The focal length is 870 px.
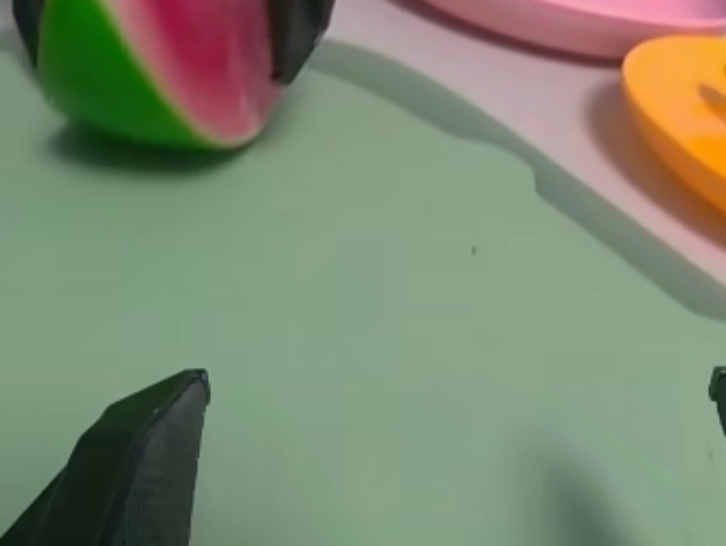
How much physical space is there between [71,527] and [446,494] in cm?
8.1

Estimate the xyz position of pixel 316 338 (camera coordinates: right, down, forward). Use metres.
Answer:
(-0.010, 0.014, 0.183)

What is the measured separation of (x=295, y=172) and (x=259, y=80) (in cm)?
2.6

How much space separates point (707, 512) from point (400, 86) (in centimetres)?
18.6

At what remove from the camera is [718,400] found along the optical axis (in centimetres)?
12.4

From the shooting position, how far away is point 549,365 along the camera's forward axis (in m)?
0.189

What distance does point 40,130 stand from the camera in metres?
0.231

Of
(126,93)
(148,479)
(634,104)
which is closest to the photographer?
(148,479)

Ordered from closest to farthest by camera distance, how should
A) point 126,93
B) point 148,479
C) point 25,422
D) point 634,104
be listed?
point 148,479 → point 25,422 → point 126,93 → point 634,104

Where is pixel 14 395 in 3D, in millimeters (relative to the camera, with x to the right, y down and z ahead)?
(-63, 22, 155)

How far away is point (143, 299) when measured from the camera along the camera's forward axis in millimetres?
183

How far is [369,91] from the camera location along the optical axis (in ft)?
0.955

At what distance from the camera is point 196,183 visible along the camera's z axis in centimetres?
22.4

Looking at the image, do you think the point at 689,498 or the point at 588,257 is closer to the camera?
the point at 689,498

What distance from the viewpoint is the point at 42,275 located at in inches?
7.25

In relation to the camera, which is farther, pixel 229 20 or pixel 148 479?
pixel 229 20

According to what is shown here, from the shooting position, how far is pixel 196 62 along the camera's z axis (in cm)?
21.6

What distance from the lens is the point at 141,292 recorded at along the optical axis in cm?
18.5

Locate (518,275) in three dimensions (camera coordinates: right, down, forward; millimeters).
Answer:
(39, 1, 216)

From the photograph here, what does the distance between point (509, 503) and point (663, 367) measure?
6.2cm

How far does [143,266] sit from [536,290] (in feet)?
0.305

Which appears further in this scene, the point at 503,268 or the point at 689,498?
the point at 503,268

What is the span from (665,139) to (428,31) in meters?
0.132
